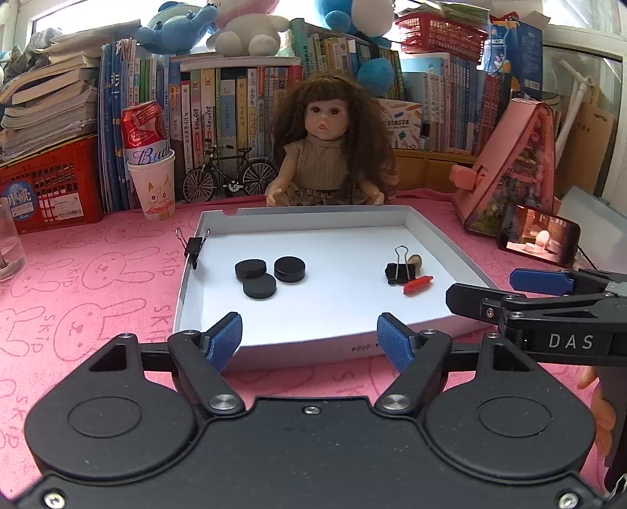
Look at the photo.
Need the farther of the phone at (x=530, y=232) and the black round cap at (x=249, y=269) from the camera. the phone
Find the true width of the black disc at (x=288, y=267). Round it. ~0.03m
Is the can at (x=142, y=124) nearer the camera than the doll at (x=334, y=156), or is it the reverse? the can
